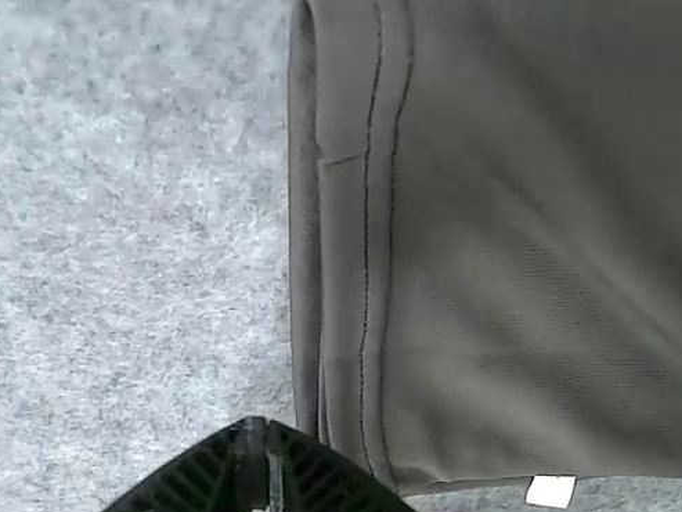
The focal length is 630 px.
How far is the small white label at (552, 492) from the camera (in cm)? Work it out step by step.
Real size ≈ 1.8 cm
Edge pixels: (526, 492), (573, 492)
Size in pixels = 573 - 526 = 47 px
Distance from the camera = focal length * real size / size in pixels = 630 * 1.8 / 47 = 24.1 cm
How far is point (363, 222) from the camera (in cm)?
16.2
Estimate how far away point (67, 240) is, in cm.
16.1
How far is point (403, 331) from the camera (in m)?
0.184
